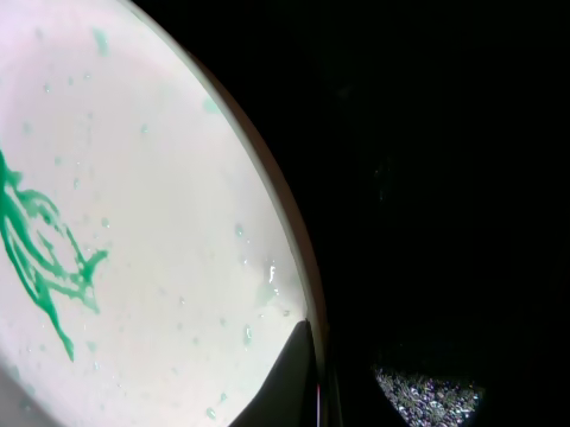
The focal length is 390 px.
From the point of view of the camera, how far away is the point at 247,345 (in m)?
0.110

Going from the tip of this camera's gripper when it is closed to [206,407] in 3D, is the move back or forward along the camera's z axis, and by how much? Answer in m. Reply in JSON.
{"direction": "forward", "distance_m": 0.031}

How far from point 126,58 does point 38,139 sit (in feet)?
0.167

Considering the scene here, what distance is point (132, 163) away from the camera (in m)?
0.113

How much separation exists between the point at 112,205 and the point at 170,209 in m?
0.024

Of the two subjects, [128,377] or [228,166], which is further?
[128,377]

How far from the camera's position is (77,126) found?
4.78 inches

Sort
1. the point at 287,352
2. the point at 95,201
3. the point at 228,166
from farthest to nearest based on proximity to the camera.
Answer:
the point at 95,201, the point at 228,166, the point at 287,352

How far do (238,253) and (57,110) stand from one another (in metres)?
0.075

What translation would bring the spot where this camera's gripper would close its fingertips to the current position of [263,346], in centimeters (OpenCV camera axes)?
(-1.4, 0.2, 1.3)

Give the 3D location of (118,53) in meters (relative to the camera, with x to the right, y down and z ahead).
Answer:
(-0.044, -0.043, 0.106)

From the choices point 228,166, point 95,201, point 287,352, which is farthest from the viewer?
point 95,201

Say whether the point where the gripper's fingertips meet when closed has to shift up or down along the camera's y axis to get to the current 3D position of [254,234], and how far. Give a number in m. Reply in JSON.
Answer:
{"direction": "up", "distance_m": 0.029}

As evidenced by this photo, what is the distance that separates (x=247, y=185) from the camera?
0.096 meters

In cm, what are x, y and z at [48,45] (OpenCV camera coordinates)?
(-6.9, -4.9, 11.8)

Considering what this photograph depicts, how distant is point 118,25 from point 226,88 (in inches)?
1.41

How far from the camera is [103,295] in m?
0.136

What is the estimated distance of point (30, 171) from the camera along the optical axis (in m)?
0.139

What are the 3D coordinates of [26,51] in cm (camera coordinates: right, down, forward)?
(-7.9, -5.0, 12.3)

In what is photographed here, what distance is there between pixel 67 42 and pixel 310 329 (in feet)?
0.342

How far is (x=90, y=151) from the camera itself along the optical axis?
12.1 cm

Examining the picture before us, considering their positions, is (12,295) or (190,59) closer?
(190,59)

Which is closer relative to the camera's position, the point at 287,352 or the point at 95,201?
the point at 287,352

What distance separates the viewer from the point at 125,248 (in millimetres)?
125

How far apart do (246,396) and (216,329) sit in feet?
0.075

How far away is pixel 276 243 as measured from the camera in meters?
0.096

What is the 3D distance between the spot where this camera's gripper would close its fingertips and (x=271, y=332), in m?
0.015
